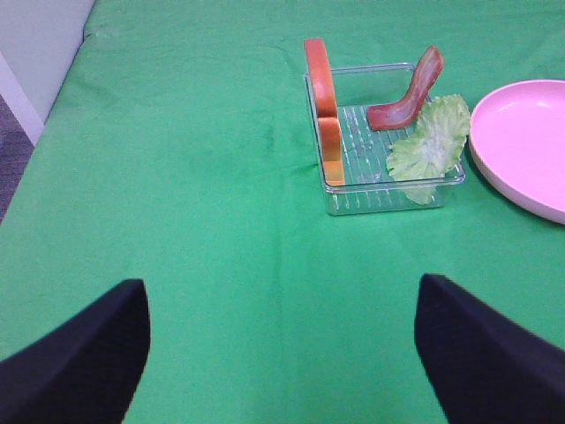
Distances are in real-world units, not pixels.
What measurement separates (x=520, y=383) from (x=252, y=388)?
0.982 ft

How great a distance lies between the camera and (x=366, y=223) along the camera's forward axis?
43.8 centimetres

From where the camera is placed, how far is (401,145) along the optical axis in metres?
0.495

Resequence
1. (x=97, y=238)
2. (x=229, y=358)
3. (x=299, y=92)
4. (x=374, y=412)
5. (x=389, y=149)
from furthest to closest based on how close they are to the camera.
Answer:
1. (x=299, y=92)
2. (x=389, y=149)
3. (x=97, y=238)
4. (x=229, y=358)
5. (x=374, y=412)

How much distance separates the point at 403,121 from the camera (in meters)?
0.524

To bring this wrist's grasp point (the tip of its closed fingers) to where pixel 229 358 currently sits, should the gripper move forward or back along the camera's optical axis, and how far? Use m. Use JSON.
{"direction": "forward", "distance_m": 0.236}

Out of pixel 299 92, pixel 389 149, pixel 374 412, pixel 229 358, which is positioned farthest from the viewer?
pixel 299 92

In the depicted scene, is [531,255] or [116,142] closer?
[531,255]

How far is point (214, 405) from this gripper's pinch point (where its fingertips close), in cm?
25.5

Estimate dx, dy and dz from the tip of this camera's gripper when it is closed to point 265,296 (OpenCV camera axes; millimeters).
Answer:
(-14, 61, 270)

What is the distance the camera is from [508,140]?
19.42 inches

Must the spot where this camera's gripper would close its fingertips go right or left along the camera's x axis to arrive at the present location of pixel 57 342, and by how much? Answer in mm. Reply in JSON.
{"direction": "left", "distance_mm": 43}

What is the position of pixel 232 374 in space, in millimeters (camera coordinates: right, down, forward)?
(-38, 145, 348)

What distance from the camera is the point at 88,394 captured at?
8.6 cm

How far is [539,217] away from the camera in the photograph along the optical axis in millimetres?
435

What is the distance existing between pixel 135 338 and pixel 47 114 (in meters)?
0.546

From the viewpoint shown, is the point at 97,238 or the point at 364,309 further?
the point at 97,238

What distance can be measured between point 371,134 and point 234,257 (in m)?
0.226

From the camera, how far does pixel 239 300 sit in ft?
1.276

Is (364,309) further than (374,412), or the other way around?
(364,309)

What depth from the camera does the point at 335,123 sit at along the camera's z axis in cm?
38.9

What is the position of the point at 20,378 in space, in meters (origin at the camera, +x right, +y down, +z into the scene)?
(-0.043, 0.030, 0.072)

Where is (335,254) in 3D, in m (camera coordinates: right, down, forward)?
(0.052, 0.059, 0.416)

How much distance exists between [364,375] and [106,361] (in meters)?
0.292

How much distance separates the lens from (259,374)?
0.348 meters

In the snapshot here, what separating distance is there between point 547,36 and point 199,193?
0.559 m

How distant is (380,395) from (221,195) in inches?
9.70
